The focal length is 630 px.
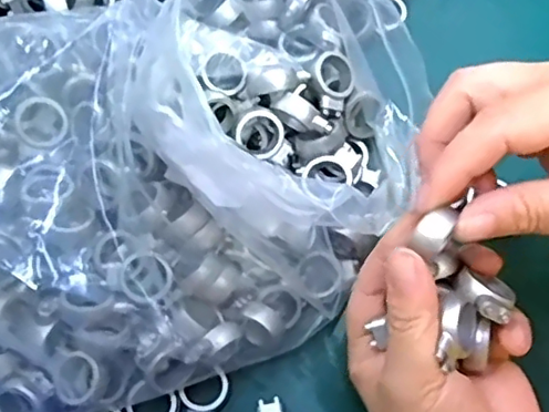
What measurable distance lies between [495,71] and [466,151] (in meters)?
0.040

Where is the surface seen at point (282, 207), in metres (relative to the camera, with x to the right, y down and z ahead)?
(0.005, 0.002, 0.325)

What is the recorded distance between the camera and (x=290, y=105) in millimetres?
325

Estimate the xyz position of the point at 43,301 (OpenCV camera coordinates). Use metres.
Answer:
(-0.112, 0.047, 0.307)

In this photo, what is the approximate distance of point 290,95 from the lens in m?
0.324

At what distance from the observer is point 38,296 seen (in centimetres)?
30.9

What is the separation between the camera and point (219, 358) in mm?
318

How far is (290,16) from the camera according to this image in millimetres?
369

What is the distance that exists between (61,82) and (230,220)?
118 mm

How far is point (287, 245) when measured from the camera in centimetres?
32.1

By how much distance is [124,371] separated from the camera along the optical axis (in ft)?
1.039

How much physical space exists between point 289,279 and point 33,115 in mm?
160

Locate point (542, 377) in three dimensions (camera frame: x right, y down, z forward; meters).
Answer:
(0.136, 0.087, 0.311)

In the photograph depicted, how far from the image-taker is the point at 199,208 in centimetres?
31.5

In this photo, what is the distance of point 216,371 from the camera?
1.032 ft
